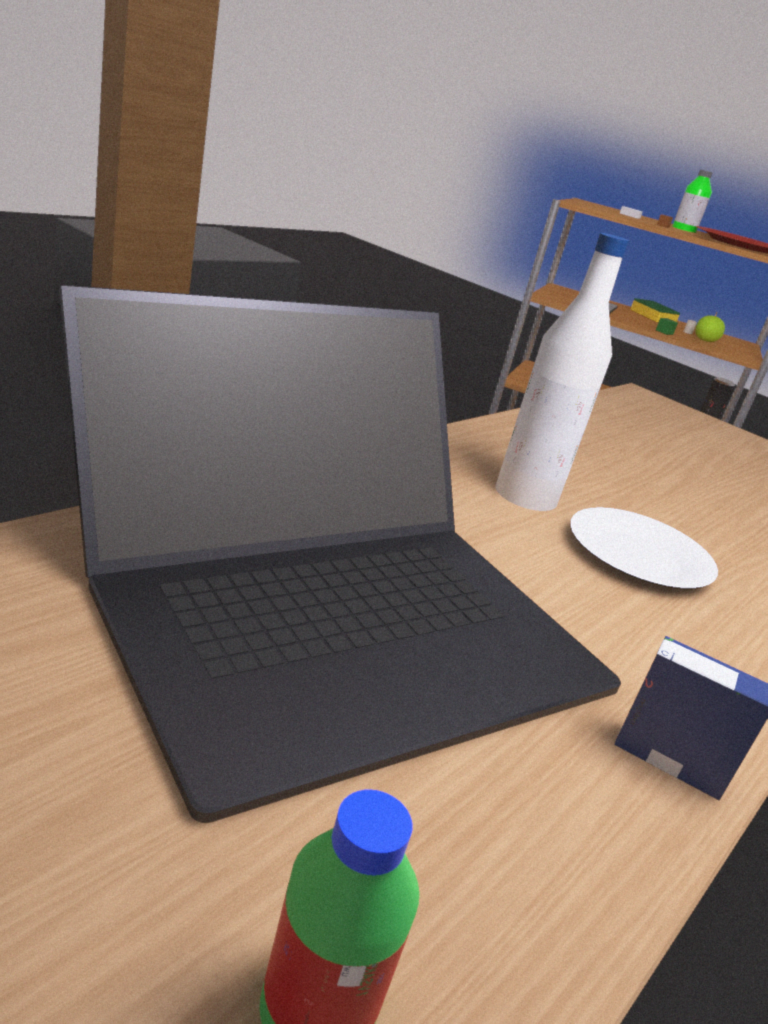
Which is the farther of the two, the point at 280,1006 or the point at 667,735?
the point at 667,735

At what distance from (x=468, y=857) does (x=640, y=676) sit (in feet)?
0.877

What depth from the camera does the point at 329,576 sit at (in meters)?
0.663

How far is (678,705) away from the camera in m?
0.538

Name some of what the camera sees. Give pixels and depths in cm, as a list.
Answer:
- plate [644,547]: 87.1 cm

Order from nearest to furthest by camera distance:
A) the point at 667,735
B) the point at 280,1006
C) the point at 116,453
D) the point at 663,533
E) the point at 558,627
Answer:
1. the point at 280,1006
2. the point at 667,735
3. the point at 116,453
4. the point at 558,627
5. the point at 663,533

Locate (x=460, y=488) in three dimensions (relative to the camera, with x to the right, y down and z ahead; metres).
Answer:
(0.089, -0.027, 0.912)

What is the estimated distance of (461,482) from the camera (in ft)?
3.043

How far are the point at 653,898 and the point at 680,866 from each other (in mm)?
37

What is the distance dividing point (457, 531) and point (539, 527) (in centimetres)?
10.8

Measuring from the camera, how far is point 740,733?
0.523 m

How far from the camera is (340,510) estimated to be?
2.349ft

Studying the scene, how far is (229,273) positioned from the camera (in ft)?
10.384

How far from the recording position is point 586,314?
817 millimetres

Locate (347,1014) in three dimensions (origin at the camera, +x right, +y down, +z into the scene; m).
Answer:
(-0.015, 0.207, 0.324)

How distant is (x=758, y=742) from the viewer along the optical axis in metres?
0.614

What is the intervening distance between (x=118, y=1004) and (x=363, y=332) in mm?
554

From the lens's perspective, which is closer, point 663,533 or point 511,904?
point 511,904
